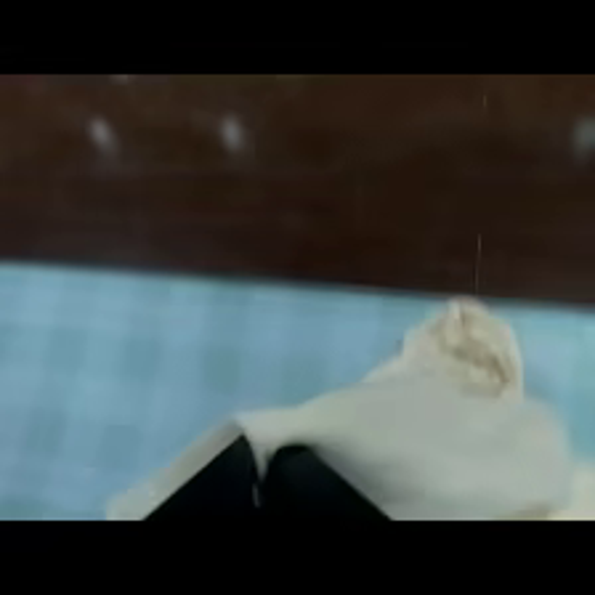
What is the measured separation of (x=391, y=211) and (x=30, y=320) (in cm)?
36.4

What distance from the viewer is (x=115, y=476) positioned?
0.535 metres

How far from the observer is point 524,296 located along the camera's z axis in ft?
1.669

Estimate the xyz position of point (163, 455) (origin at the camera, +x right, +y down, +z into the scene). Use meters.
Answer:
(-0.083, 0.109, 0.533)

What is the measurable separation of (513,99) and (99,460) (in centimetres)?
50.6

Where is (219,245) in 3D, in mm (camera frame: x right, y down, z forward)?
(-38, -82, 589)

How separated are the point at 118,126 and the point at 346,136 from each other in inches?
9.80

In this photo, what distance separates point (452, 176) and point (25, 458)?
471mm

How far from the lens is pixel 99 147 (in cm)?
65.8

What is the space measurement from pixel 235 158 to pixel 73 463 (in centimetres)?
33.4

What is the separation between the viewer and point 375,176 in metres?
0.578

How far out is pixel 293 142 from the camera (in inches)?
23.96

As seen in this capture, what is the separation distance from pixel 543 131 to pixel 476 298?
17.6 cm

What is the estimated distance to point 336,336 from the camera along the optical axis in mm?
530

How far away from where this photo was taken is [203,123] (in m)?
0.638

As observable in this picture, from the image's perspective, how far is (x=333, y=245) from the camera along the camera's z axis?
0.564m

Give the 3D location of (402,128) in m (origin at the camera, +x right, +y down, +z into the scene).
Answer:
(0.139, -0.195, 0.587)

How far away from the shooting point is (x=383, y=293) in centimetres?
53.3
